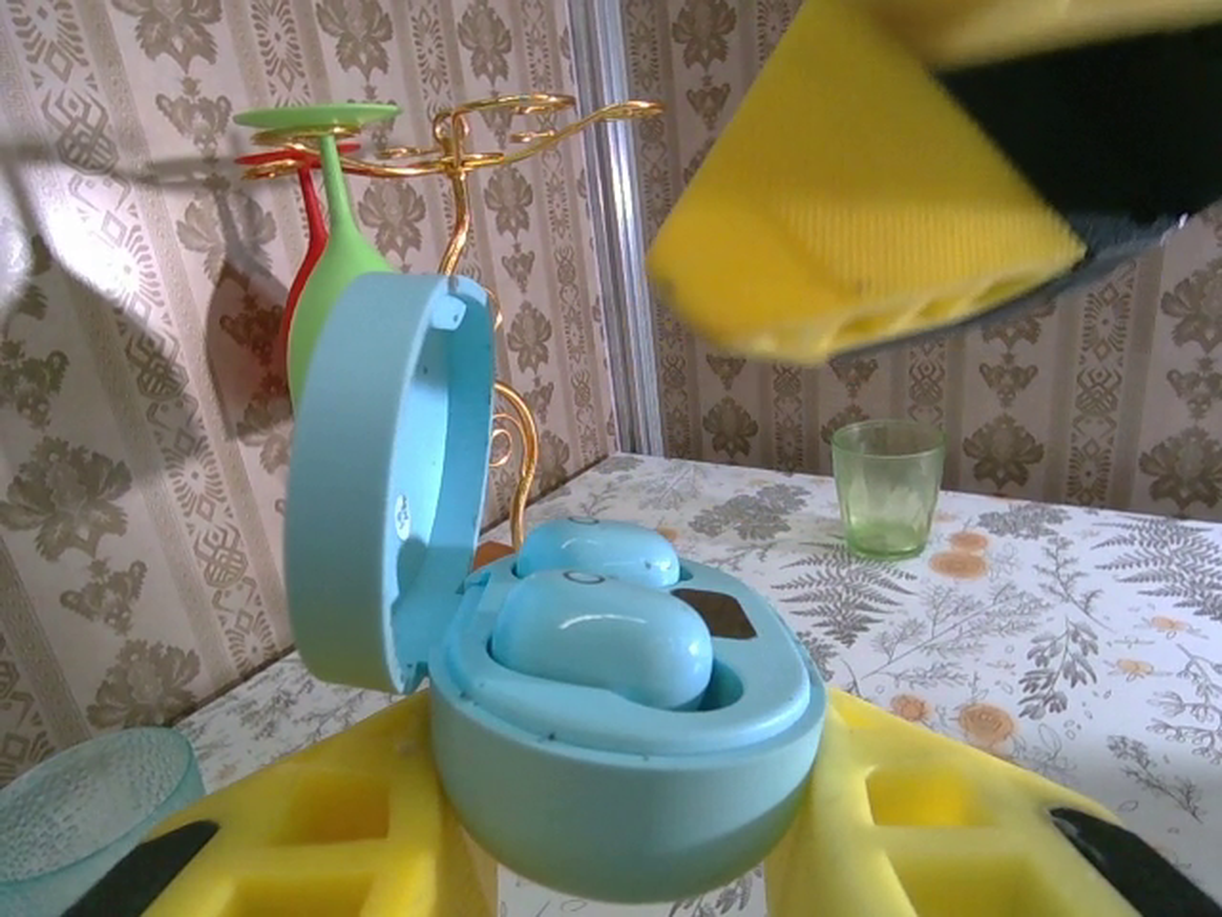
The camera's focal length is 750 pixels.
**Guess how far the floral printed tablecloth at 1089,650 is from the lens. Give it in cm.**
Maybe 44.5 centimeters.

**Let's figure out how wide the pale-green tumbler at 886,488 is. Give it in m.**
I'd say 0.073 meters.

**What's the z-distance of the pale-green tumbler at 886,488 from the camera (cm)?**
Around 54.4 centimeters.

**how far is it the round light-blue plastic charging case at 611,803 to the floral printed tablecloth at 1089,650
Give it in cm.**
Looks like 49.0 centimeters.

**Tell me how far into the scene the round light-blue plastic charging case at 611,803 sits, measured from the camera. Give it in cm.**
Close to 5.7 centimeters.

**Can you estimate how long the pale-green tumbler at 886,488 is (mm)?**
I'd guess 110 millimeters.

